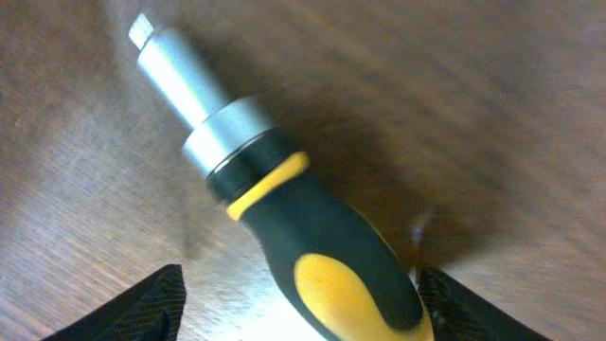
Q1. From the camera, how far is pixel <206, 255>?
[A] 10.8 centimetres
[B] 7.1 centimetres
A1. [A]

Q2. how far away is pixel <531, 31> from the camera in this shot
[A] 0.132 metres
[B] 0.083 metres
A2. [B]

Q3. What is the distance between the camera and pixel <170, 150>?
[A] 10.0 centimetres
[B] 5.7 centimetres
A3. [A]

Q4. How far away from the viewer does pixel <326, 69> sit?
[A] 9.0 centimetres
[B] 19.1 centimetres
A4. [A]

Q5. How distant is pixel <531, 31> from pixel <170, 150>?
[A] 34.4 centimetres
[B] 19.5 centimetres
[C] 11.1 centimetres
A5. [C]

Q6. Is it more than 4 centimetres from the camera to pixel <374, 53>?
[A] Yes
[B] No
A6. [A]

